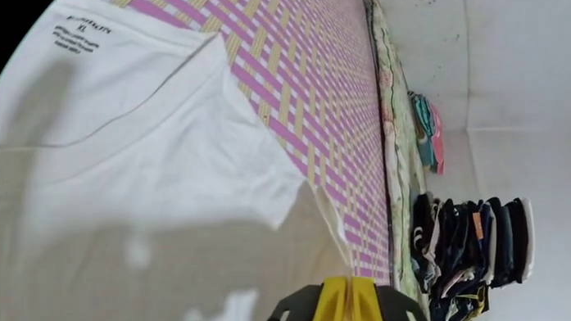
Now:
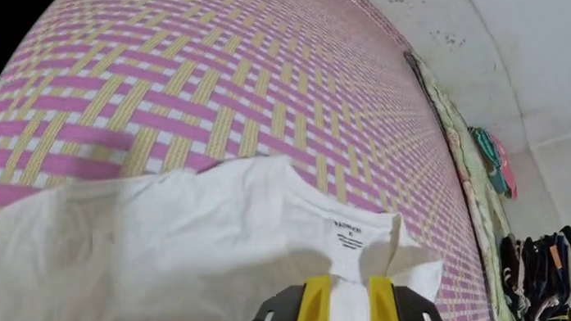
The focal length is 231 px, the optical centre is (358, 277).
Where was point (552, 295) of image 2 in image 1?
[468, 267]
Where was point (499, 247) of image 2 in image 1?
[413, 203]
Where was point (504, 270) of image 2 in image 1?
[415, 229]
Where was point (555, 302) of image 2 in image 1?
[470, 276]
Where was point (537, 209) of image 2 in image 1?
[459, 188]
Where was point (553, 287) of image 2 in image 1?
[470, 259]
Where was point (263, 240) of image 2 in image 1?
out of view
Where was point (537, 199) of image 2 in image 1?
[462, 179]
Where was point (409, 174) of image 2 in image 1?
[294, 44]
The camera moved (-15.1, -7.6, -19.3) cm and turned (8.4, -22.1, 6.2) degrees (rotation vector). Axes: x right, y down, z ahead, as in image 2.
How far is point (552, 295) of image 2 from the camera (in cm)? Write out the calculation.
Match in image 1: (468, 267)
Lens distortion: too large to triangulate
Estimated depth: about 87.9 cm
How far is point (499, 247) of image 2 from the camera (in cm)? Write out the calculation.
Match in image 1: (413, 203)
Lens distortion: too large to triangulate
Estimated depth: about 102.1 cm
